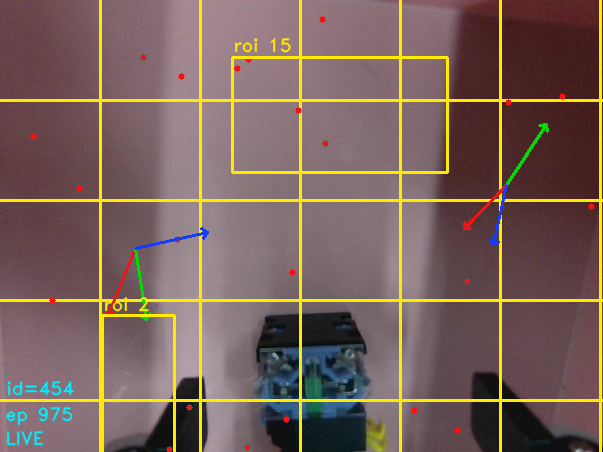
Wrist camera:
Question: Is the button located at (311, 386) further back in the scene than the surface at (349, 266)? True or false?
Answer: false

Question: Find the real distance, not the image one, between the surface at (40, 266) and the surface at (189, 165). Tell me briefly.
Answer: Going straight from the surface at (40, 266) to the surface at (189, 165) covers 6.5 centimeters.

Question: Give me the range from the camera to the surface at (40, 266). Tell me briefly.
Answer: The surface at (40, 266) lies at roughly 15.6 centimeters from the camera.

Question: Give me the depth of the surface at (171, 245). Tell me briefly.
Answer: The camera sees the surface at (171, 245) at a depth of 15.7 centimeters.

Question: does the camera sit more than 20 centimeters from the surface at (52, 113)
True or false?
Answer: false

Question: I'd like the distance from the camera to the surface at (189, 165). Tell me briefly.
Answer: The range from the camera to the surface at (189, 165) is 15.2 centimeters.

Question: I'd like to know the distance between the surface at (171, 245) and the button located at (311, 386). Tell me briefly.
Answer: The surface at (171, 245) and the button located at (311, 386) sit about 6.9 centimeters from each other.

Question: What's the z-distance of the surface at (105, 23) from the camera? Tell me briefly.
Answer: Looking through the camera, the surface at (105, 23) is about 14.2 centimeters away.

